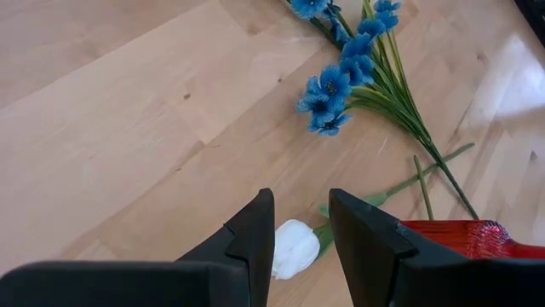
Hit the bloom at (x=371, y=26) from its left side, as seen in the image: would it move toward the picture's middle?

no

Is the bloom neither left of the centre nor in the exact middle of the photo?

yes

